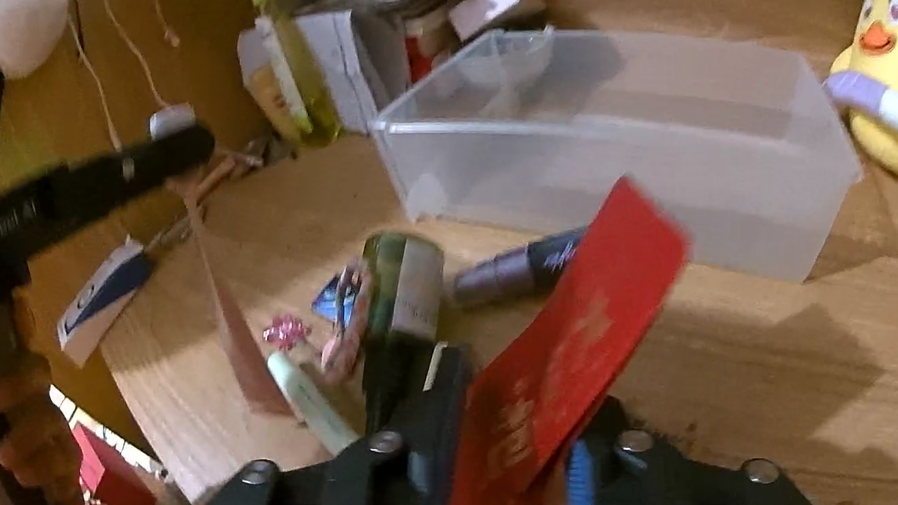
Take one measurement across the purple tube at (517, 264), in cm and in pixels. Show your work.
Real size ≈ 2.6 cm
Endpoints: (512, 248), (529, 296)
Size in the image = √((529 - 512)² + (296 - 248)²) = 51 px
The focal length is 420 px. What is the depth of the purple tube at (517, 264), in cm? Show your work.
Depth = focal length × real size / size in the image = 420 × 2.6 / 51 = 21.4 cm
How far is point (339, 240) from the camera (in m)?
0.286
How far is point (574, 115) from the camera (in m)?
0.341
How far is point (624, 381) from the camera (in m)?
0.173
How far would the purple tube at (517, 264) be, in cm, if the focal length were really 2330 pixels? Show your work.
Depth = focal length × real size / size in the image = 2330 × 2.6 / 51 = 118.8 cm
